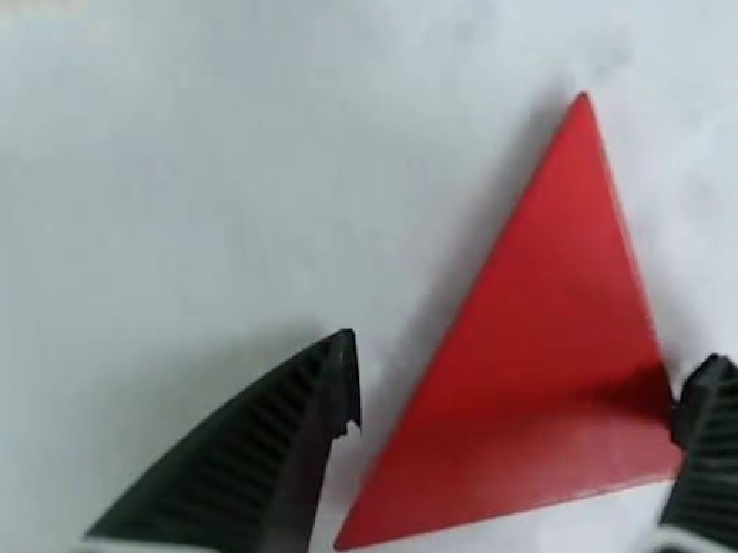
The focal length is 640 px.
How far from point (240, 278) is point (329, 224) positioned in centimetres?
2.4

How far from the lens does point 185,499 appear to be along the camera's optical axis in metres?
0.089

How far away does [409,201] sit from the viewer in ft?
0.446

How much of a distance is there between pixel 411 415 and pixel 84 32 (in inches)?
4.23

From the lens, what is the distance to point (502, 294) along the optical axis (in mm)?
129

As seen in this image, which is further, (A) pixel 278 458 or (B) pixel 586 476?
(B) pixel 586 476

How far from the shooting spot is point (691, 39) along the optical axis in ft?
0.409

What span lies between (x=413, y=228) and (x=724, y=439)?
0.229 ft

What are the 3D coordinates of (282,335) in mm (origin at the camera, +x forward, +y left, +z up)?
(143, 19, -13)

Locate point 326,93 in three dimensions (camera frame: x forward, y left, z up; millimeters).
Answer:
(136, 9, 39)

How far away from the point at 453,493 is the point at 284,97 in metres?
0.090

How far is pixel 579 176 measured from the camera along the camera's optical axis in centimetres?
12.5

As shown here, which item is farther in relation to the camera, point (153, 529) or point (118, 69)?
point (118, 69)

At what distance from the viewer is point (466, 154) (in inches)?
5.24

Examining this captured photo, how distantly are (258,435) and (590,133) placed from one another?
0.084 metres

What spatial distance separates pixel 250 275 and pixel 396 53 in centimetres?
5.7

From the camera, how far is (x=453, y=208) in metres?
0.135

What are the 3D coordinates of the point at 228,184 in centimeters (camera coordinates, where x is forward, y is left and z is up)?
(14.1, 3.0, 2.0)

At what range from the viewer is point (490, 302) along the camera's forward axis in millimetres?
130

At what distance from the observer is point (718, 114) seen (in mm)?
125
